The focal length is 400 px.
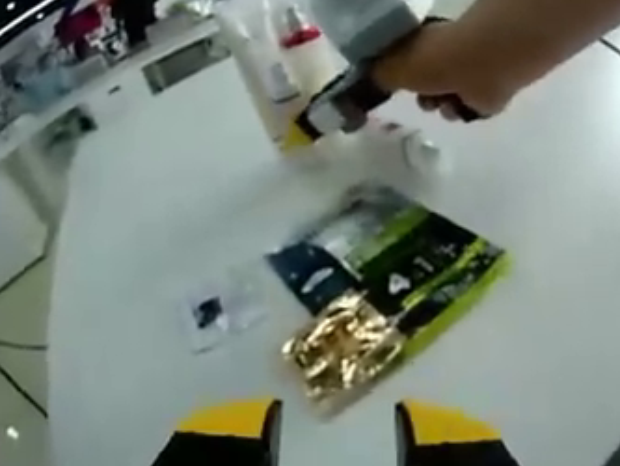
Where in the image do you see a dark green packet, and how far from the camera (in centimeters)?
[397, 267], 25.5 centimeters

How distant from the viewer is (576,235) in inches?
8.84

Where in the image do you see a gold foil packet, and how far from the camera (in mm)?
[345,342], 224 mm

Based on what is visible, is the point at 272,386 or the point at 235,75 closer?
the point at 272,386

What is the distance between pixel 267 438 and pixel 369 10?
244mm

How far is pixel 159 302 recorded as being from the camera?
31.6 centimetres

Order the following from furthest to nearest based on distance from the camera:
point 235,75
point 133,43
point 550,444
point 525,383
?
point 133,43
point 235,75
point 525,383
point 550,444

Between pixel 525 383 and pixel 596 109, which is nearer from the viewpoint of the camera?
pixel 525 383

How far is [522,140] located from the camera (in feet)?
1.066

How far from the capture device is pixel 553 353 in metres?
0.175

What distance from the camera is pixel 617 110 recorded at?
0.313 m

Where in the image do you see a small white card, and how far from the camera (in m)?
(215,314), 0.284 m

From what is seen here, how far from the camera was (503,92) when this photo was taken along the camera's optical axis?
21.5 centimetres

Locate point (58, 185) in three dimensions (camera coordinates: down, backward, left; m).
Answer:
(-0.377, -2.825, 2.133)

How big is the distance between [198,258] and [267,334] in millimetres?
123

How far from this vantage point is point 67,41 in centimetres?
357.0

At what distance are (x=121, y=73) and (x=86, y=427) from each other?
2408mm

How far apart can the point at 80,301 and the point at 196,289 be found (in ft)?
0.511

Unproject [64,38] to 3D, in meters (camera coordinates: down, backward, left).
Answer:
(-2.213, -3.534, 2.929)

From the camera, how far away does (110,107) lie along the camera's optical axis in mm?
2055
